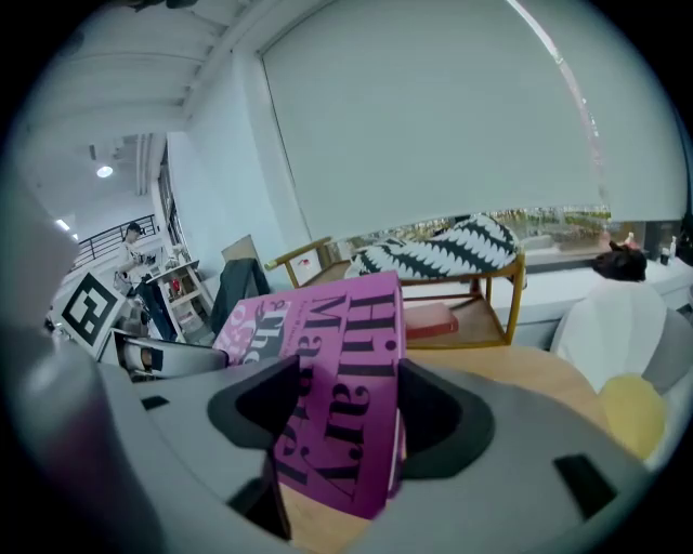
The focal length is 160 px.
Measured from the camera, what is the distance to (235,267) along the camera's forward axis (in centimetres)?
71.4

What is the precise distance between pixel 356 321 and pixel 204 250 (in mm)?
2324

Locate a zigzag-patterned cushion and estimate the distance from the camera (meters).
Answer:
(439, 261), 0.292 meters

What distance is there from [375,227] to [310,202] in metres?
0.45

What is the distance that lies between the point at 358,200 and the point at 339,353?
2.818ft

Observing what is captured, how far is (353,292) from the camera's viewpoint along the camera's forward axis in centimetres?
11.4

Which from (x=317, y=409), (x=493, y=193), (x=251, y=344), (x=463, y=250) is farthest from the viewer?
(x=493, y=193)

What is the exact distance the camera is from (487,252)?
26.6 centimetres

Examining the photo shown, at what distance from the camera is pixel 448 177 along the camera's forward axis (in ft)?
1.94

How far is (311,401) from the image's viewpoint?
86 millimetres

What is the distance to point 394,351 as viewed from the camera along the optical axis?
87 mm

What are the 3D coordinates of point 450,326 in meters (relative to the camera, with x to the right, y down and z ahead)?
(0.315, 0.148, 0.453)

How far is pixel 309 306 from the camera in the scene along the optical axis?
0.402ft

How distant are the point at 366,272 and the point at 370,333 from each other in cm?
32.5

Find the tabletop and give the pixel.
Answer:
(541, 379)

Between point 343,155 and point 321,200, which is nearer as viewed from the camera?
point 343,155

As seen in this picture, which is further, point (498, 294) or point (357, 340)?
point (498, 294)

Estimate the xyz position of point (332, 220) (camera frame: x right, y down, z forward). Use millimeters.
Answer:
(-104, -350, 931)

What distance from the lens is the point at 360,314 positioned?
0.10 meters

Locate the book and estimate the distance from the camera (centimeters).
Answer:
(344, 390), 8.4 centimeters
